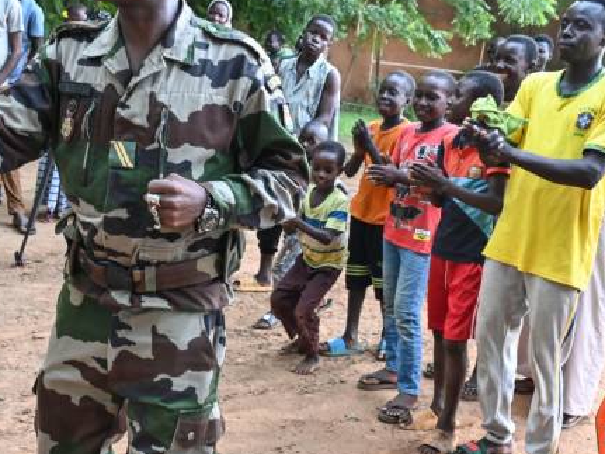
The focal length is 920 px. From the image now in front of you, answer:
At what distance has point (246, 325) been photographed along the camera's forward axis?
6493 mm

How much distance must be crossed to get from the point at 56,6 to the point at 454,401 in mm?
8207

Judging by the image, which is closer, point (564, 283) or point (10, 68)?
point (564, 283)

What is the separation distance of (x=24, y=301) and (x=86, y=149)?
3.88 meters

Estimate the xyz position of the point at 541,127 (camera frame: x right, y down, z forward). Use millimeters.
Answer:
(1028, -431, 3969)

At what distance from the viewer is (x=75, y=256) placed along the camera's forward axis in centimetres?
277

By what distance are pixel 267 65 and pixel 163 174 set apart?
479mm

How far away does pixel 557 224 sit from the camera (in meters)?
3.89

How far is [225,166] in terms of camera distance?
9.07ft

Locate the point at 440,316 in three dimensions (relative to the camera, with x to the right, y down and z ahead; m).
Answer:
(0.70, 0.46, 4.74)

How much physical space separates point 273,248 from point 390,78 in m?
2.11

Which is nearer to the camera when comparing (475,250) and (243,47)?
(243,47)

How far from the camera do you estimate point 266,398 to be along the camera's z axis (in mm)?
5158

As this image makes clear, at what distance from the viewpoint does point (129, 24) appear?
2740 mm

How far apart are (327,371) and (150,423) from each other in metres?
3.11

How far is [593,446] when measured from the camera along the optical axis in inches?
194

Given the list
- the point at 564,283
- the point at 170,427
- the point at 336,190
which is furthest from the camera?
the point at 336,190

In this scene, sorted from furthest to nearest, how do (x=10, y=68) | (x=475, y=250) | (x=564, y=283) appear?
1. (x=10, y=68)
2. (x=475, y=250)
3. (x=564, y=283)

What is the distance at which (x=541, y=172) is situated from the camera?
11.9ft

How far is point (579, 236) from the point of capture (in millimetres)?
3880

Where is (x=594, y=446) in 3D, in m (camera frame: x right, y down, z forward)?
(1.53, 1.15, 4.90)

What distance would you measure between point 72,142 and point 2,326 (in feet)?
11.0
